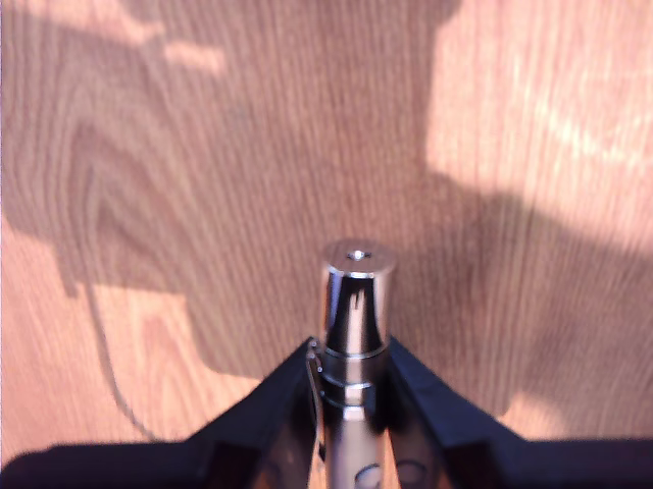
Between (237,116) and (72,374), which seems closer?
(237,116)

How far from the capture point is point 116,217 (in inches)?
5.53

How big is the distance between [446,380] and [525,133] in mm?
72

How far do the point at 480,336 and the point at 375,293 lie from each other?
0.147 feet

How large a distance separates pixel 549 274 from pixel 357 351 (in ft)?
0.17

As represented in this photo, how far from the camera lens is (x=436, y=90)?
0.342 ft

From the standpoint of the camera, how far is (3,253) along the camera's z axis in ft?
0.52

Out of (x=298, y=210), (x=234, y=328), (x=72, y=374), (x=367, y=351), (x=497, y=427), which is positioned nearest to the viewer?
(x=497, y=427)

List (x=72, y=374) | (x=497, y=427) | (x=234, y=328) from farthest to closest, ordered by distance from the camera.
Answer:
(x=72, y=374), (x=234, y=328), (x=497, y=427)

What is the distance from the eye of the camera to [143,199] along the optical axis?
13.5cm

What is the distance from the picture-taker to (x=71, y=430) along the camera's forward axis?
0.19 metres

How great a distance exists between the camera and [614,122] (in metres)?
0.10

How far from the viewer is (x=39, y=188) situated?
14.4 cm

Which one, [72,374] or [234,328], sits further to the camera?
[72,374]

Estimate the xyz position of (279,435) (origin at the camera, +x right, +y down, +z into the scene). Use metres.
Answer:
(-0.011, 0.034, 0.085)

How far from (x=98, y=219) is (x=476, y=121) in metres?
0.11

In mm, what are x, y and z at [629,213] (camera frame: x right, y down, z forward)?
(65, -9, 104)

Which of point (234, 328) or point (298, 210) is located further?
point (234, 328)

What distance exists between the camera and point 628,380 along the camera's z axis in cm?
12.0

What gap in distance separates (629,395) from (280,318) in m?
0.10

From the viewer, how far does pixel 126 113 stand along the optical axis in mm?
126

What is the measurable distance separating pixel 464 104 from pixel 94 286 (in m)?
0.13

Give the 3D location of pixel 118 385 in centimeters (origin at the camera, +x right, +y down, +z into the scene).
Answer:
(-8.0, 4.9, 17.0)
